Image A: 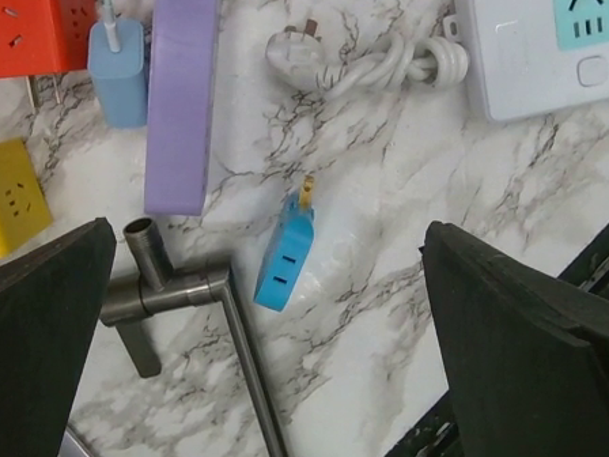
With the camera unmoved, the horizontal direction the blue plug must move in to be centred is right.
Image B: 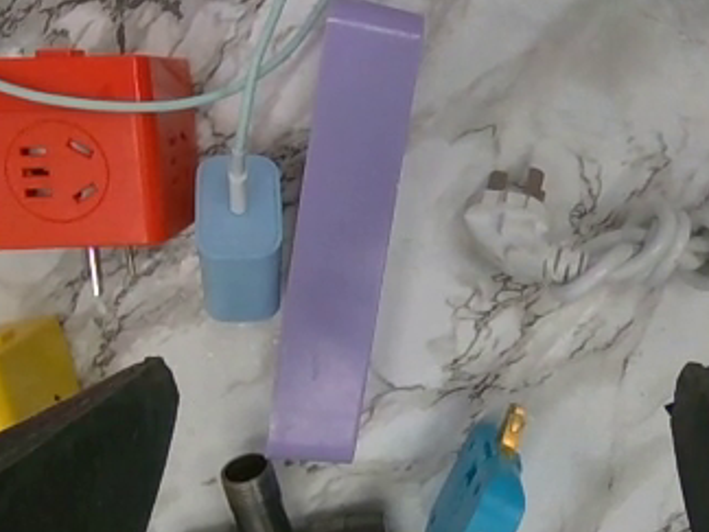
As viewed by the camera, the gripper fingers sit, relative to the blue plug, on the left.
